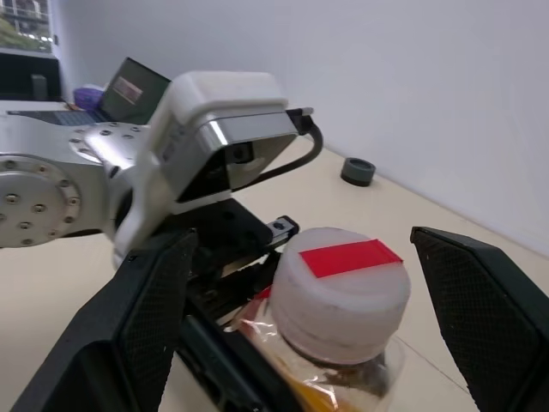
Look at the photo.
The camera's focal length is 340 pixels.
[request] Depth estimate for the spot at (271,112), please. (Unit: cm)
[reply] Estimated at 12.2cm.
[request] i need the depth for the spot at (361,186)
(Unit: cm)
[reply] I'd estimate 64.0cm.
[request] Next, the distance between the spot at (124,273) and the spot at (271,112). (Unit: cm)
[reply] Around 7.7cm, point to point.
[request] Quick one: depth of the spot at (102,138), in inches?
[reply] Close to 7.4in.
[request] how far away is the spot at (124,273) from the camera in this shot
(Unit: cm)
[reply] 7.1cm or so.
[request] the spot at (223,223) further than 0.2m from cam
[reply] nope
